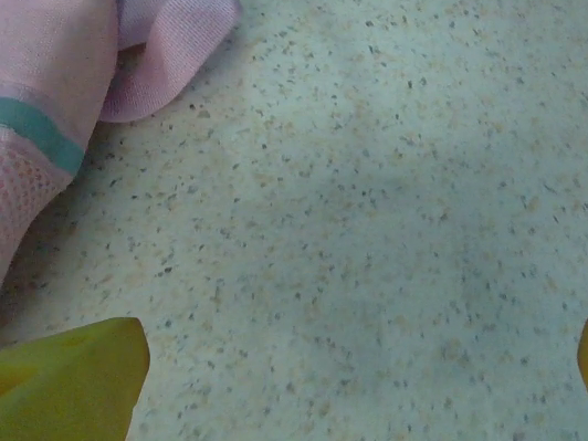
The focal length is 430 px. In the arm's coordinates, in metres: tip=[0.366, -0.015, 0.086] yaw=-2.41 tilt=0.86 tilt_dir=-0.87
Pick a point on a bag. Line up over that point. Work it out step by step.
Bag: at (67, 27)
Where the gripper would land: (354, 349)
Error right in the image ≈ -0.097 m
Error up in the image ≈ 0.100 m
Image right, in the arm's axes = (cos(yaw), sin(yaw)) = (cos(-2.41), sin(-2.41)) = (-0.744, -0.668)
Image up, in the arm's axes = (-sin(yaw), cos(yaw)) = (0.668, -0.744)
Move = error right * image right + error up * image up = -0.097 * (-0.744, -0.668) + 0.100 * (0.668, -0.744) = (0.139, -0.010) m
Target = tip + move = (0.366, -0.015) + (0.139, -0.010) = (0.505, -0.025) m
Length of the move = sqrt(0.139^2 + (-0.010)^2) = 0.139 m
Already lined up (within 0.02 m)? 0.139 >= 0.02, so no
